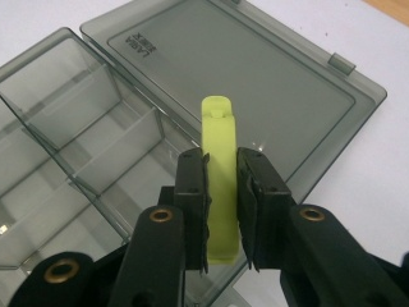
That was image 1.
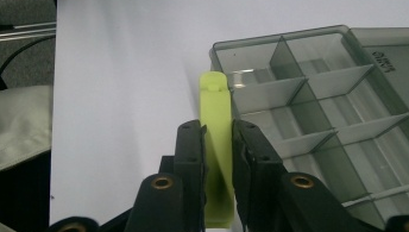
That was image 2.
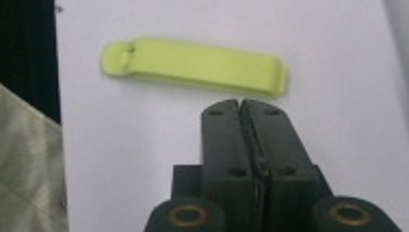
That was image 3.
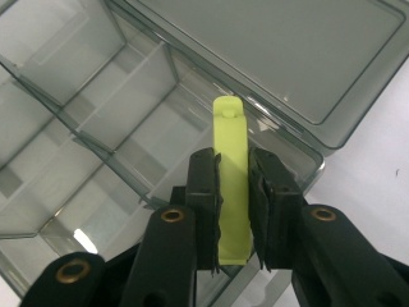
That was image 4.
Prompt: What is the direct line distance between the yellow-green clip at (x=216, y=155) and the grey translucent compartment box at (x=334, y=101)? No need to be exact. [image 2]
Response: Approx. 202 millimeters

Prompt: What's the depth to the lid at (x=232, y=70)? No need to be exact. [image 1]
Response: Approx. 224 millimeters

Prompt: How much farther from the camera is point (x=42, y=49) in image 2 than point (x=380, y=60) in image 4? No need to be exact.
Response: 925 millimeters

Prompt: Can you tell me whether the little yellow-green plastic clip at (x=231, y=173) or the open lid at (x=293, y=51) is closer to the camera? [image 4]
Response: The little yellow-green plastic clip

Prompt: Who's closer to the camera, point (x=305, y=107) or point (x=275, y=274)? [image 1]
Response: Point (x=275, y=274)

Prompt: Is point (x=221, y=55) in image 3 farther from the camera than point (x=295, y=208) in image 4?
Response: Yes

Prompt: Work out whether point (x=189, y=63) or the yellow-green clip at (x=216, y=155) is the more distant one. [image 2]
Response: Point (x=189, y=63)

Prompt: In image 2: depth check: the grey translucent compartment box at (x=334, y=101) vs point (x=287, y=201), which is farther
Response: The grey translucent compartment box at (x=334, y=101)

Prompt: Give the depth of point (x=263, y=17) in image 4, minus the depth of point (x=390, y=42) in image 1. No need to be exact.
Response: -65 millimeters

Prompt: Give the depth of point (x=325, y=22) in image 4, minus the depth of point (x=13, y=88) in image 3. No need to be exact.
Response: -42 millimeters

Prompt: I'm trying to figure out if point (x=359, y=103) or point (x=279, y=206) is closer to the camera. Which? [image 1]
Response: Point (x=279, y=206)

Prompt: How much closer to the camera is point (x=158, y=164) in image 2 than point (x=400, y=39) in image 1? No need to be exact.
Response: 40 millimeters

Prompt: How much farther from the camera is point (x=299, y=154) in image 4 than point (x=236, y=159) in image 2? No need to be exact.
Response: 74 millimeters

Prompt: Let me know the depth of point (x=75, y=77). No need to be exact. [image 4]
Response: Approx. 174 millimeters

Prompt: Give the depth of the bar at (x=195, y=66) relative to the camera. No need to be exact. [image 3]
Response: Approx. 170 millimeters

